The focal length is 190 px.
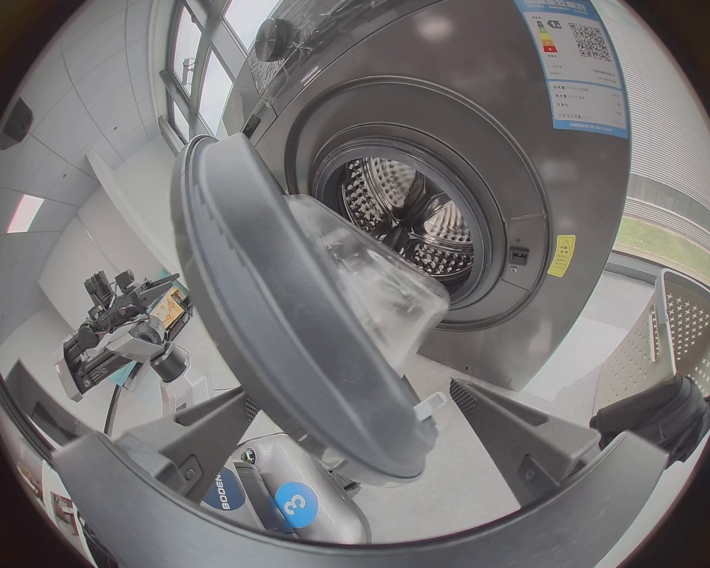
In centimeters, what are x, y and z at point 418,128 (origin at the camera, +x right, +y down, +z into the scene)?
(5.8, -14.2, 14.2)

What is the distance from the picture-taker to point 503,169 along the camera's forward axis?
12.2 cm

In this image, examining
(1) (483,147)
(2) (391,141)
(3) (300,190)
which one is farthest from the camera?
(3) (300,190)

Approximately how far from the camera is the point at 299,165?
27.8cm

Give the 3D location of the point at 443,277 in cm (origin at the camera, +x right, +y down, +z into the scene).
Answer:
(17.9, -1.3, 37.0)

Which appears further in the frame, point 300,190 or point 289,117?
point 300,190

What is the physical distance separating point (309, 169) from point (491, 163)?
0.829 feet

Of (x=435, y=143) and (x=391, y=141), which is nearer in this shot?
(x=435, y=143)

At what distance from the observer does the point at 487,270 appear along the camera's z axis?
212 millimetres

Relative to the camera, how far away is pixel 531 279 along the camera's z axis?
174 mm

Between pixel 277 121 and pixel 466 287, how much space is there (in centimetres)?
37.2

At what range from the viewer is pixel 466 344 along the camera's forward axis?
1.203ft

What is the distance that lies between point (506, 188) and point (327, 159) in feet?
0.726

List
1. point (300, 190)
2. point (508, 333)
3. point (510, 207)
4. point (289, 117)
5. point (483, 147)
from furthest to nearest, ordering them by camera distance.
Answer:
1. point (300, 190)
2. point (508, 333)
3. point (289, 117)
4. point (510, 207)
5. point (483, 147)

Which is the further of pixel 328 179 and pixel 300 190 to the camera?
pixel 300 190

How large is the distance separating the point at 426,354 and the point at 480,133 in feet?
1.871

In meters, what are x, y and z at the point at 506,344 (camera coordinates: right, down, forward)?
(0.268, 0.109, 0.280)

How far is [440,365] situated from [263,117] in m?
0.737

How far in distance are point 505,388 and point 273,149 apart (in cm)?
76.5

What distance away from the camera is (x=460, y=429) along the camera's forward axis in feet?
1.298

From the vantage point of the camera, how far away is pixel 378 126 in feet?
0.530

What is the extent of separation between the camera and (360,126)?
172mm

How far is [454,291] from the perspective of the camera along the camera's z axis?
0.980 ft
